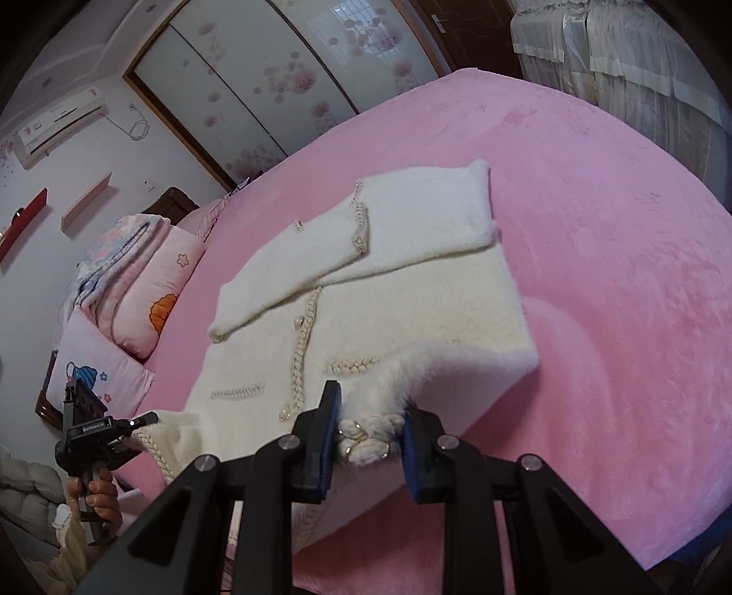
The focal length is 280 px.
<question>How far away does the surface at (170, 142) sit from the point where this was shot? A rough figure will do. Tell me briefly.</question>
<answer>I'd estimate 64 inches.</answer>
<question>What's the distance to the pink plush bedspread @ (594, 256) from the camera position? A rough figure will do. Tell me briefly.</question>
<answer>I'd estimate 8 inches.</answer>
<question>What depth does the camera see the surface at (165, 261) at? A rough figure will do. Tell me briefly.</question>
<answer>The surface at (165, 261) sits about 36 inches away.</answer>
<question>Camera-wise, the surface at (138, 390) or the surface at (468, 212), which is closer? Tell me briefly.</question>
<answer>the surface at (468, 212)</answer>
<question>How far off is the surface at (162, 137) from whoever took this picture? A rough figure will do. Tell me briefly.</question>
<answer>It's roughly 61 inches from the lens.</answer>
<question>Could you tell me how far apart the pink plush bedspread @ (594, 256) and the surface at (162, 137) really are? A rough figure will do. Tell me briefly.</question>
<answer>It comes to 110 inches.</answer>
